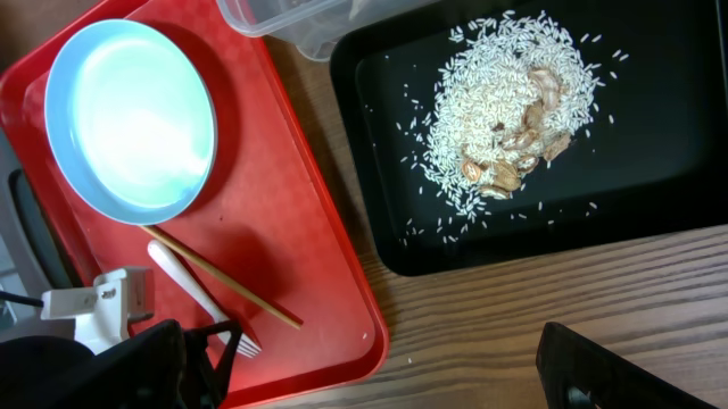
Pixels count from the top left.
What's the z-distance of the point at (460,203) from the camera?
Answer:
302mm
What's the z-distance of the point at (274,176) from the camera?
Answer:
333mm
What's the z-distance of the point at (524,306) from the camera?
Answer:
307mm
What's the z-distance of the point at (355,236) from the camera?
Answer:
329mm
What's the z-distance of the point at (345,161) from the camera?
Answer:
320mm
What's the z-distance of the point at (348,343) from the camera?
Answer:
350mm
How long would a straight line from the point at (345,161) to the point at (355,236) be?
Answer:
67mm
